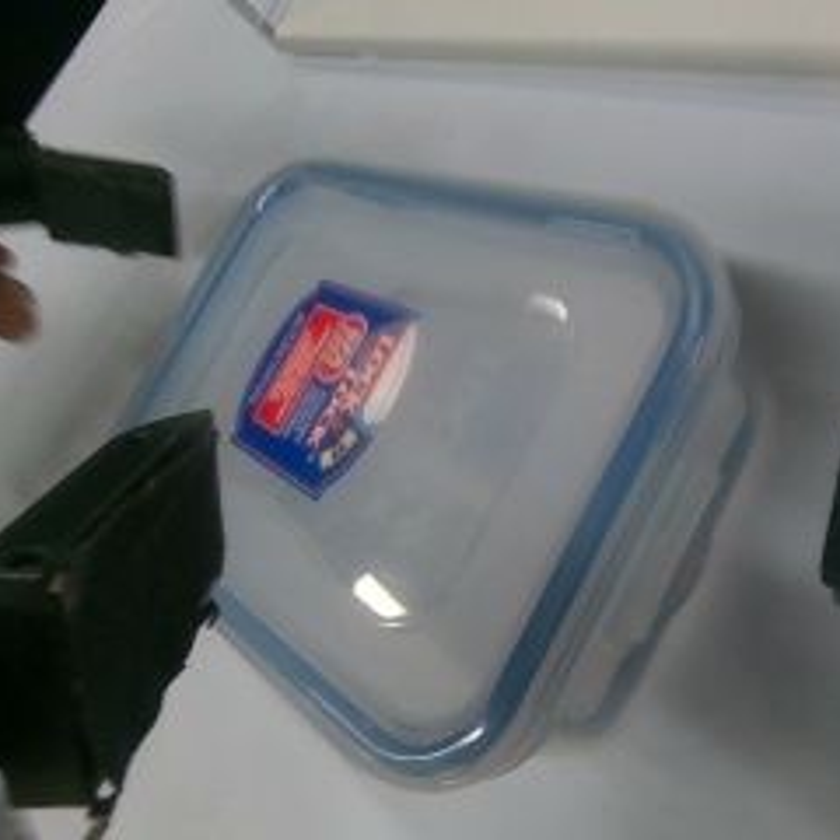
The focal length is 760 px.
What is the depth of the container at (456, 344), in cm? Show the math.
Actual size: about 9.0 cm
Edge pixels: (299, 701), (570, 203)
Apparent size = sqrt((570 - 299)^2 + (701 - 203)^2) = 567 px
Depth = focal length * actual size / apparent size = 760 * 9.0 / 567 = 12.1 cm
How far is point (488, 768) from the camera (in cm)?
10.1
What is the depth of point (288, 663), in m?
0.123
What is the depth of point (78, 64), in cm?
44.5
